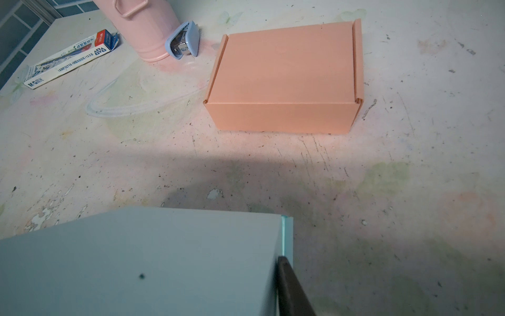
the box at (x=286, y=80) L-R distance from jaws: Right 32mm
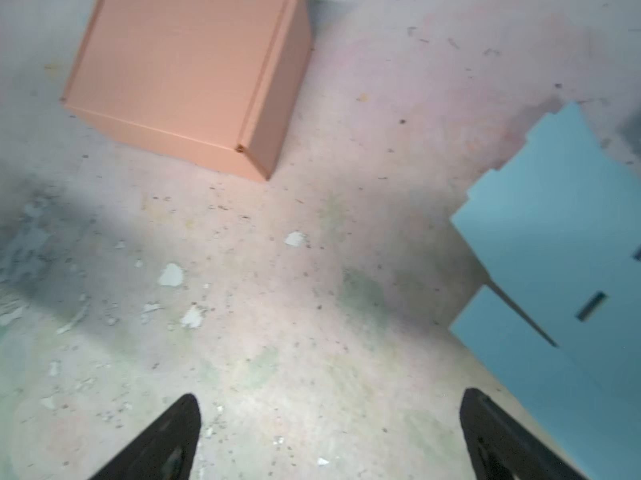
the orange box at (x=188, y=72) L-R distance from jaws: Left 87mm
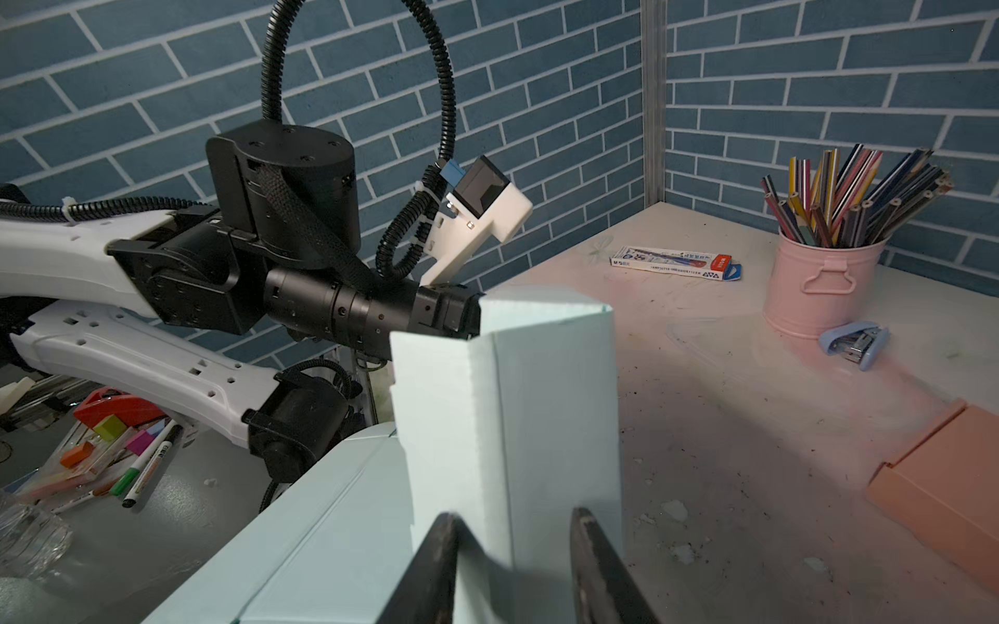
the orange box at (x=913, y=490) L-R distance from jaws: Right 305mm
